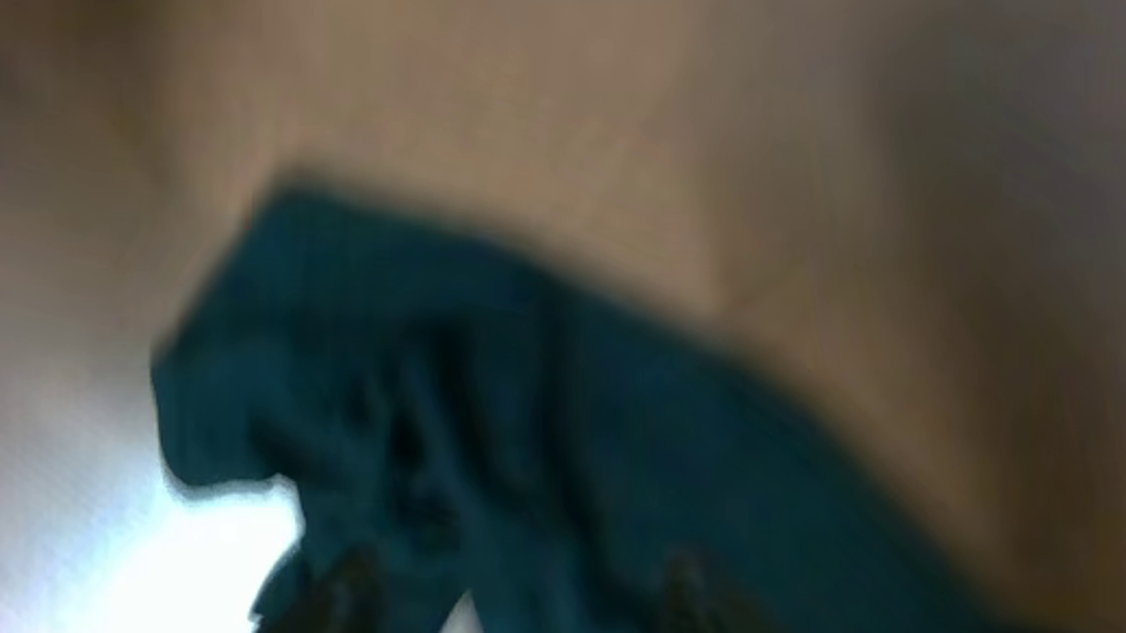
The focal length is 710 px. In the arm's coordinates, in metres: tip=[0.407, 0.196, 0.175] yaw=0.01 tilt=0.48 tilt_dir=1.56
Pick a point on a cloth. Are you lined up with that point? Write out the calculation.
Cloth: at (513, 438)
Going straight down, the gripper lands at: (518, 454)
Gap right in the picture ≈ -0.002 m
Gap up in the picture ≈ 0.006 m
Picture right, in the arm's axes = (cos(yaw), sin(yaw)) = (cos(0.01), sin(0.01)) = (1.000, 0.010)
Picture up, in the arm's axes = (-sin(yaw), cos(yaw)) = (-0.010, 1.000)
Move = gap right × picture right + gap up × picture up = -0.002 × (1.000, 0.010) + 0.006 × (-0.010, 1.000) = (-0.002, 0.006) m
New position = tip + move = (0.407, 0.196) + (-0.002, 0.006) = (0.405, 0.202) m
Distance to move = √((-0.002)² + 0.006²) = 0.006 m
Lined up (within 0.02 m)? 0.006 < 0.02, so yes
